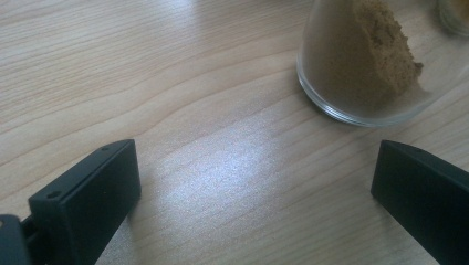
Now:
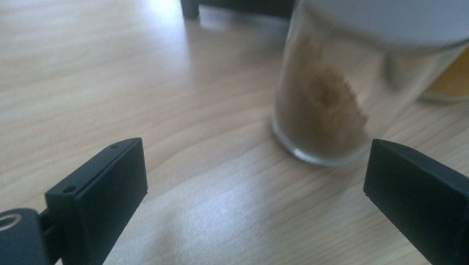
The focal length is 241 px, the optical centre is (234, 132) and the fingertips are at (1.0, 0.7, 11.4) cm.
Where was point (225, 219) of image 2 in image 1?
[238, 189]
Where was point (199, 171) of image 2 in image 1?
[207, 132]
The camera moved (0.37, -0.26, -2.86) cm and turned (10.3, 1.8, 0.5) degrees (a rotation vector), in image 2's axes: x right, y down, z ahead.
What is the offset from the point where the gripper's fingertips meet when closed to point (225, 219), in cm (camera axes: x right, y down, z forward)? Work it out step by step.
Match in image 1: (238, 189)
Lens distortion: small
Corrected for the turn = (238, 189) rotated by (-10.3, -1.8, -0.5) degrees = (231, 237)
Disparity in y = 237 - 219 = 18 px
Pixels from centre = 237 - 132 = 105 px
Depth = (focal length * move down - pixels from centre * move ahead) / disparity = (241 * (-0.26) - 105 * (-2.86)) / 18 = (-62.66 - (-300.3)) / 18 = 237.64 / 18 = 13.2 cm
Right of the camera = (x - centre x) * depth / focal length = (225 - 234) * 13.2 / 241 = -0.5 cm
Down from the camera = (y - centre y) * depth / focal length = (219 - 132) * 13.2 / 241 = 4.8 cm
Offset = (right, down, depth) - fingertips = (-0.5, 4.8, 13.2) - (1.0, 0.7, 11.4) = (-1.5, 4.1, 1.8) cm
Between the fingers? no
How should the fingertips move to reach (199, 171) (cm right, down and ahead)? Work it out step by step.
Match in image 1: (207, 132)
Lens distortion: small
Corrected for the turn = (207, 132) rotated by (-10.3, -1.8, -0.5) degrees = (199, 176)
Disparity in y = 176 - 171 = 5 px, too small to triangulate
Depth: about 14.7 cm
Right of the camera = (x - centre x) * depth / focal length = (199 - 234) * 14.7 / 241 = -2.1 cm
Down from the camera = (y - centre y) * depth / focal length = (171 - 132) * 14.7 / 241 = 2.4 cm
Offset = (right, down, depth) - fingertips = (-2.1, 2.4, 14.7) - (1.0, 0.7, 11.4) = (-3.1, 1.7, 3.3) cm
Between the fingers? no
